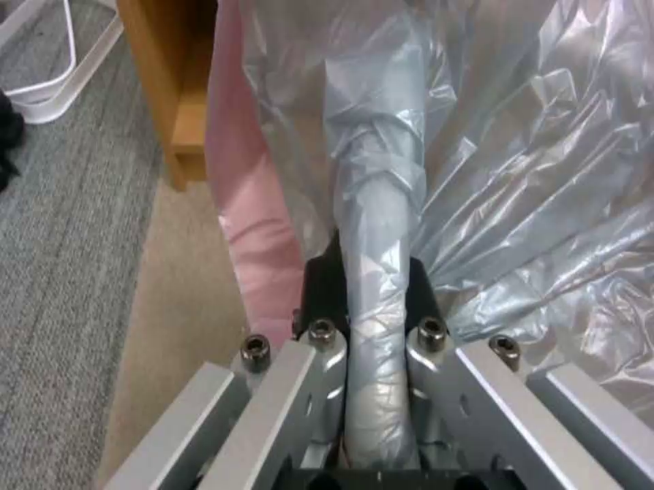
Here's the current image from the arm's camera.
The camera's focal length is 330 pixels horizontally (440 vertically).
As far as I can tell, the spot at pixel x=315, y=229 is 152 mm from the camera.
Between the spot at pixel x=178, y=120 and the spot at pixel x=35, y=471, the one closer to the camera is the spot at pixel x=35, y=471.
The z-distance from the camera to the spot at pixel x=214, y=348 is 391 mm.
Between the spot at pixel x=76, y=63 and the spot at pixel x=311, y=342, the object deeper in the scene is the spot at pixel x=76, y=63.
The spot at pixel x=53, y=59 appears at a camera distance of 554 mm.
